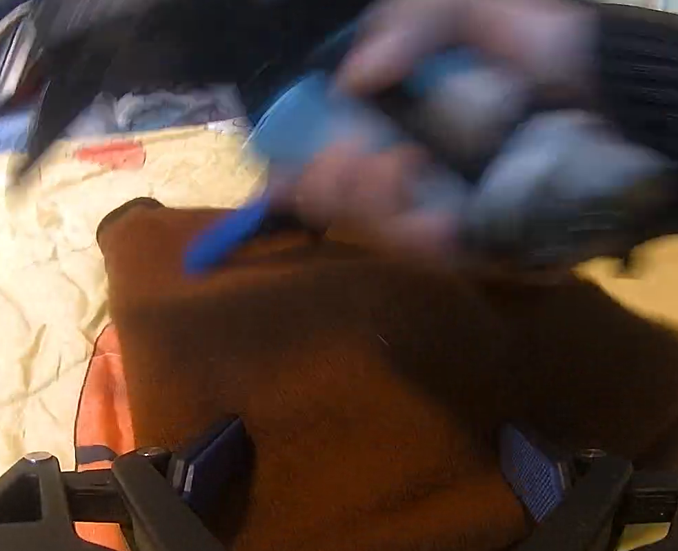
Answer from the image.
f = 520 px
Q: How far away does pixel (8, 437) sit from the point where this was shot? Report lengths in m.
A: 0.172
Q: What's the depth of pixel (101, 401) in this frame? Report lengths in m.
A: 0.195
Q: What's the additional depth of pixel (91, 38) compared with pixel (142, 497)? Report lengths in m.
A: 0.058
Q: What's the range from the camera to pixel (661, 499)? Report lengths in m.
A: 0.077
